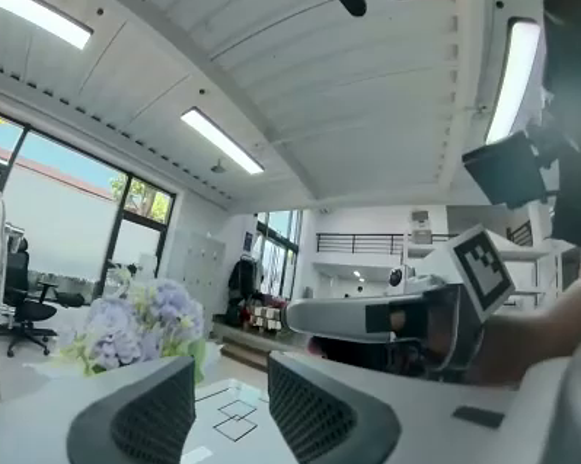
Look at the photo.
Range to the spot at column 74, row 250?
~79.2 inches
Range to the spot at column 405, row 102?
~74.9 inches
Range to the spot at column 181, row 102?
~77.1 inches
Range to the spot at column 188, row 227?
~140.4 inches
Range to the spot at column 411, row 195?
~123.1 inches
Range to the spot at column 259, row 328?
~158.1 inches
